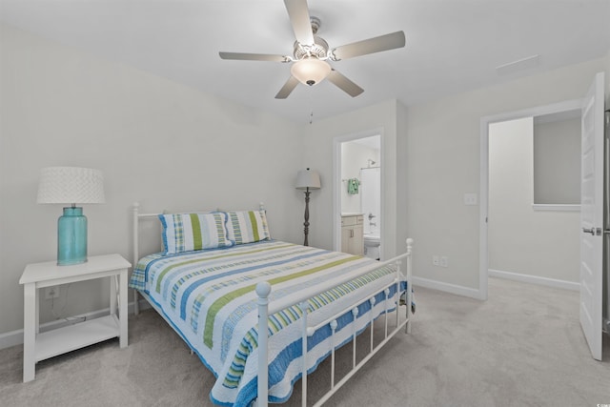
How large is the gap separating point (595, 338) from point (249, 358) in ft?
7.81

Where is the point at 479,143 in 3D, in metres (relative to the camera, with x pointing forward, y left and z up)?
(2.95, -1.97, 0.68)

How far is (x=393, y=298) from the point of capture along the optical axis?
2.00m

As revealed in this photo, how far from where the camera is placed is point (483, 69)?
2.53 m

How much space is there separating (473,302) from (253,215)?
2.63 meters

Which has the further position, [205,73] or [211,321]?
[205,73]

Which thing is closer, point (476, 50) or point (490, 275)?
point (476, 50)

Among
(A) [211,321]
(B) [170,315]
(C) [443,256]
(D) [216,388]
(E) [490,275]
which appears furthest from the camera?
(E) [490,275]

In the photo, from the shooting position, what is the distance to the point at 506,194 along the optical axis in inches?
150

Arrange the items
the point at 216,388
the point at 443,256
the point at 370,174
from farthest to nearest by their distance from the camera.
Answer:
the point at 370,174 → the point at 443,256 → the point at 216,388

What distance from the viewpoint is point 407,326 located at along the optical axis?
2.15 meters

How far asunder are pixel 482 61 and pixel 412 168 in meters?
1.40

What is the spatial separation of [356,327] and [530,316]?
2.03 metres

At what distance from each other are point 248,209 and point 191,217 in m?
0.98

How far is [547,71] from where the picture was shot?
2.53 meters

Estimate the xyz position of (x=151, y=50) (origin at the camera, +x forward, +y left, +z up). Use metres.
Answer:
(2.28, 1.34, 1.32)

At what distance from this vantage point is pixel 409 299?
208cm

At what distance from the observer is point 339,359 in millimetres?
1798

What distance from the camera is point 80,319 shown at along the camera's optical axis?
225cm

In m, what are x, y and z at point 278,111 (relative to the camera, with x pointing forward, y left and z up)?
(3.70, 0.37, 1.31)

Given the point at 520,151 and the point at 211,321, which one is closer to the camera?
the point at 211,321

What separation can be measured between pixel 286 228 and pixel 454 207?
7.47 ft

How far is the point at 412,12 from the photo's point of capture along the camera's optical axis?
1.78 meters
